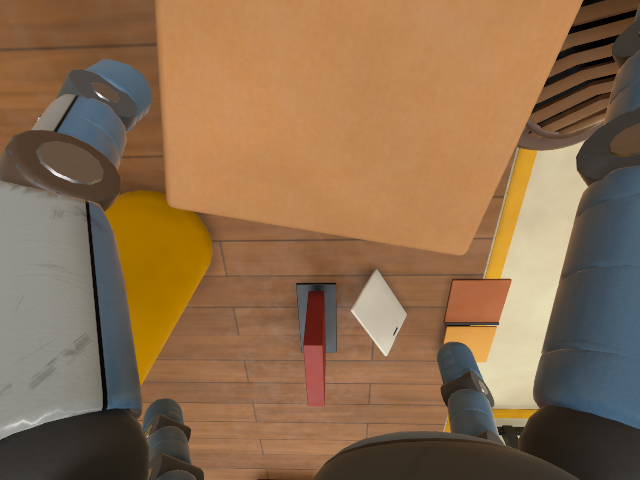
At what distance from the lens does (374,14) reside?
1.087 ft

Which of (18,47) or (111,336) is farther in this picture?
(18,47)

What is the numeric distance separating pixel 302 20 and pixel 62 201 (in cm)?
34.4

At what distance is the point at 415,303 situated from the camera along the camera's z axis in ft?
2.803

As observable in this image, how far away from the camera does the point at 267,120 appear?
384 millimetres

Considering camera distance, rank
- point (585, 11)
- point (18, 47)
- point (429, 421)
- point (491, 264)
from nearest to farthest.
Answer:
point (18, 47) → point (585, 11) → point (429, 421) → point (491, 264)

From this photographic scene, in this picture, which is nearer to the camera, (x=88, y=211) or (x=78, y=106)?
(x=88, y=211)

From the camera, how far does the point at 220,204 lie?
43.8 cm

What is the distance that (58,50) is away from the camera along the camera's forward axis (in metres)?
0.596

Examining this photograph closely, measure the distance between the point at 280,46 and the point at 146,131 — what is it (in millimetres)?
436

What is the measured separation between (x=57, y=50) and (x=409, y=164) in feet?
2.147

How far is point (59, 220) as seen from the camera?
64 millimetres

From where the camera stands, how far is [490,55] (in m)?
0.345

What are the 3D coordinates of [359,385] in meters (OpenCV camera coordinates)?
(0.120, 0.443, 1.019)

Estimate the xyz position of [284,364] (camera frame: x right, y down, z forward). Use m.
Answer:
(-0.104, 0.365, 0.983)

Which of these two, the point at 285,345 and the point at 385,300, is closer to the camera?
the point at 385,300

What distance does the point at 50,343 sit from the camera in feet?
0.167

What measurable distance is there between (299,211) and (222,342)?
2.138ft

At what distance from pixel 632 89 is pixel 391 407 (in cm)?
115.3

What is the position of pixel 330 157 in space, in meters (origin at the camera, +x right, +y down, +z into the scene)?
(0.013, -0.099, 0.403)

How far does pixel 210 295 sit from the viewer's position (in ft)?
2.830

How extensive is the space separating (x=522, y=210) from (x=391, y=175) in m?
1.455

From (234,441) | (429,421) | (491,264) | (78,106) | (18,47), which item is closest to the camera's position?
(78,106)
